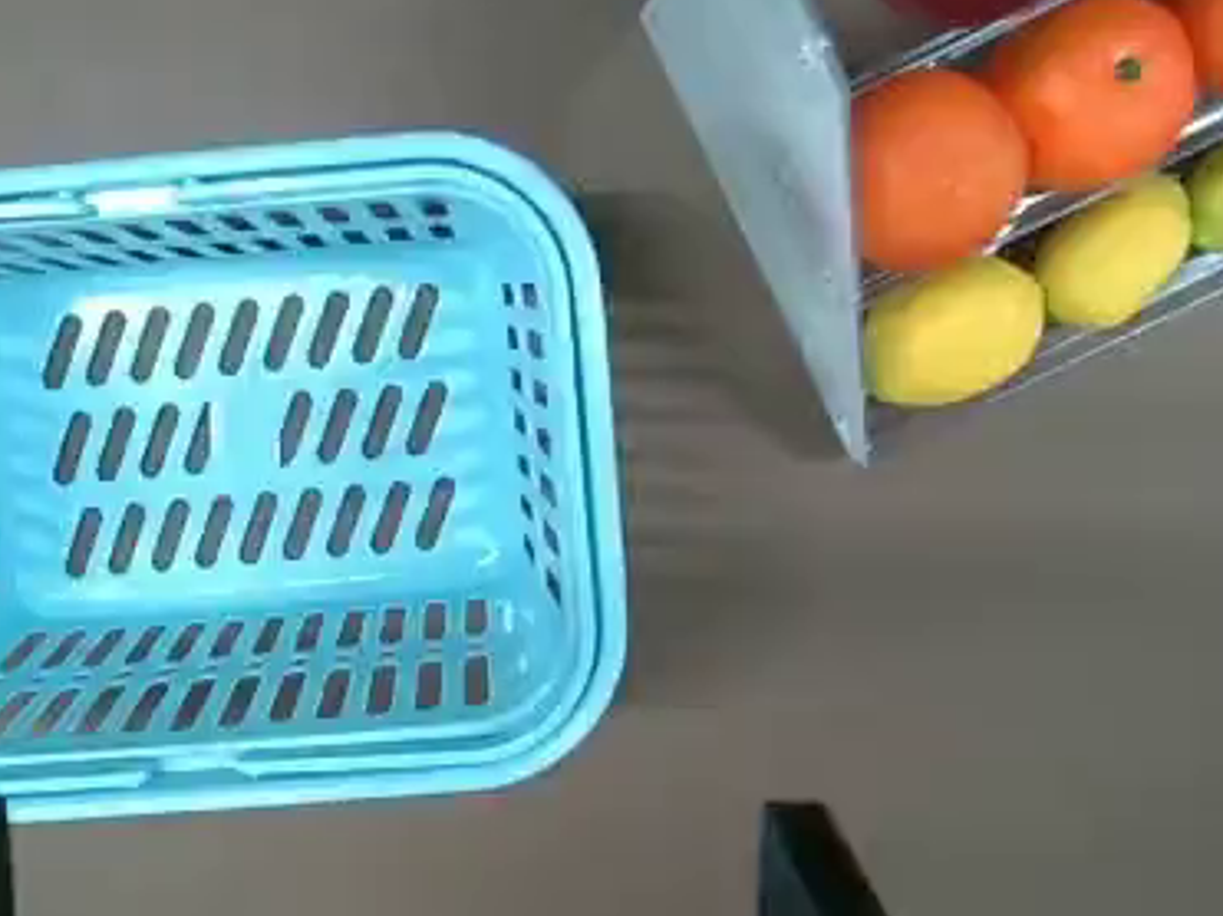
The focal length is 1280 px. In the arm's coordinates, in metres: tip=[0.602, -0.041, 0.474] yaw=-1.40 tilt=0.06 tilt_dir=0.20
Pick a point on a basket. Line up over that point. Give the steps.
Basket: pixel (166, 189)
Where the gripper would land: (462, 449)
Error right in the image ≈ -0.099 m
Error up in the image ≈ 0.107 m
Image right, in the arm's axes = (cos(yaw), sin(yaw)) = (cos(-1.40), sin(-1.40)) = (0.170, -0.985)
Image up, in the arm's axes = (-sin(yaw), cos(yaw)) = (0.985, 0.170)
Move = error right × image right + error up × image up = -0.099 × (0.170, -0.985) + 0.107 × (0.985, 0.170) = (0.089, 0.116) m
Target = tip + move = (0.602, -0.041) + (0.089, 0.116) = (0.691, 0.075) m
Distance to move = √(0.089² + 0.116²) = 0.146 m
Lined up before moving (within 0.02 m)? 0.146 ≥ 0.02, so no
